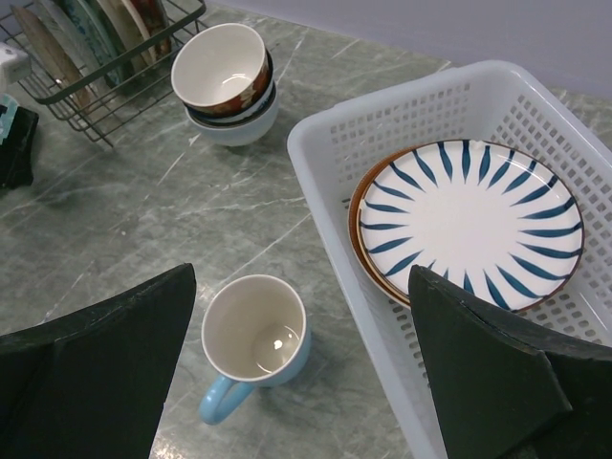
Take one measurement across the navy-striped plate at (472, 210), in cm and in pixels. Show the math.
Physical size ≈ 20.8 cm
Opposite edges: (351, 216), (582, 231)
Apparent size = √((582 - 351)² + (231 - 216)²) = 231 px
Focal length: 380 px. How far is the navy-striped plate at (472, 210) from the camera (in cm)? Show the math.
Depth = focal length × physical size / apparent size = 380 × 20.8 / 231 = 34.2 cm
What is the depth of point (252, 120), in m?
0.446
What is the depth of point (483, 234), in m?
0.359
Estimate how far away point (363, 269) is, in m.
0.359
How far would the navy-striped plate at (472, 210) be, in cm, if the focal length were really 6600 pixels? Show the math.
Depth = focal length × physical size / apparent size = 6600 × 20.8 / 231 = 594.3 cm
